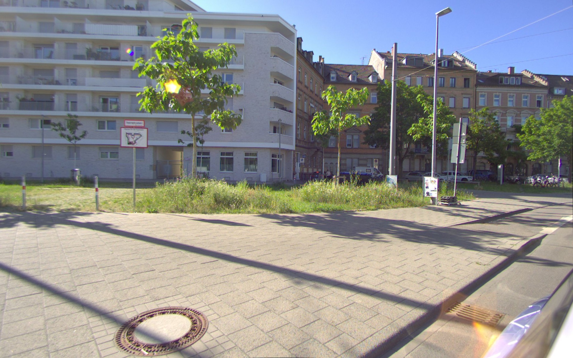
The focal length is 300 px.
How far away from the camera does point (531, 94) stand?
51.2m

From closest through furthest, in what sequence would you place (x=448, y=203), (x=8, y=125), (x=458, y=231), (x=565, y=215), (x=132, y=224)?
(x=132, y=224)
(x=458, y=231)
(x=565, y=215)
(x=448, y=203)
(x=8, y=125)

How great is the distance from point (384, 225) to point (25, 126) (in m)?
41.2

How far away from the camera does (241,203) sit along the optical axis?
10146 millimetres

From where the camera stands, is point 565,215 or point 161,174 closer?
point 565,215

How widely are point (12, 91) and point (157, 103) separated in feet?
115

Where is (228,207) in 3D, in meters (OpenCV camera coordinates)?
(-1.76, 1.00, 9.53)

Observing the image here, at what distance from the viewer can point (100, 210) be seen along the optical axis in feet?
27.7

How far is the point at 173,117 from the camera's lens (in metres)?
33.7

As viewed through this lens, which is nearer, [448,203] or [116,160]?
[448,203]

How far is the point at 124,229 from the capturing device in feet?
20.3

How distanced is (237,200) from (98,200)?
513 cm

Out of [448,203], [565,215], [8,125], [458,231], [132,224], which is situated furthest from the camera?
[8,125]

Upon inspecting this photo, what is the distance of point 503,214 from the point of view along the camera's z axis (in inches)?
446

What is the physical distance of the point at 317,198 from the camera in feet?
40.7

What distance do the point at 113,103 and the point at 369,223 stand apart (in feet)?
112

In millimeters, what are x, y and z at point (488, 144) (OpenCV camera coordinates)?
(23671, -3454, 34083)

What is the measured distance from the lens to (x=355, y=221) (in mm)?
8140

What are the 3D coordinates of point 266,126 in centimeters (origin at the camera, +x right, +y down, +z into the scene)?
(-182, -545, 3407)

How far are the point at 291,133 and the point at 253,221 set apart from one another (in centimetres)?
3039

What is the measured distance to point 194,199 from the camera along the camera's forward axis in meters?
9.27

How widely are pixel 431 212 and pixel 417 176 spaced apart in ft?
99.0

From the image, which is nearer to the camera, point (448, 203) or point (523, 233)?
point (523, 233)
